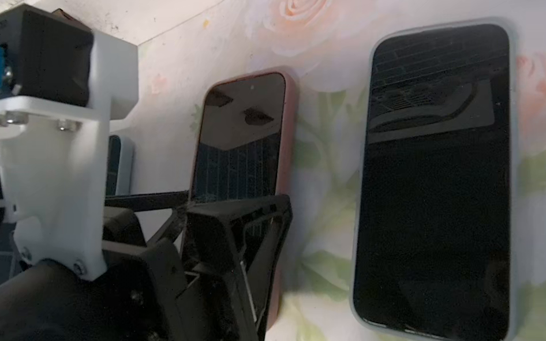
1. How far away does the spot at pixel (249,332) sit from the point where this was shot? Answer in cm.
16.2
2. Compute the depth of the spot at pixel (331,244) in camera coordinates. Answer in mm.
220
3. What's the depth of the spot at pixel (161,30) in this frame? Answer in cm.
33.5
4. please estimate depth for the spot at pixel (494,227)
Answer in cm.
17.6
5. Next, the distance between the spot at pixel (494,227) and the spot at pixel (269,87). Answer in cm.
14.9
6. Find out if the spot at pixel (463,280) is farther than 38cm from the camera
no
